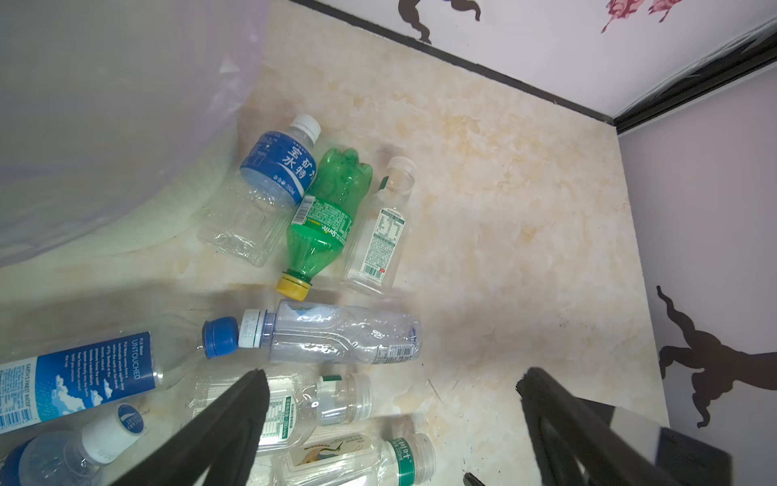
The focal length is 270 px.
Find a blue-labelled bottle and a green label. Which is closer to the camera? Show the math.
Blue-labelled bottle: at (163, 350), depth ≈ 21.1 cm
Green label: at (319, 215), depth ≈ 27.1 cm
Depths: 21.1 < 27.1
Closer to the camera: blue-labelled bottle
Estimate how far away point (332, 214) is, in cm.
27.5
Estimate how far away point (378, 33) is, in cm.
43.6
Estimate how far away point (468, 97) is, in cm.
46.8
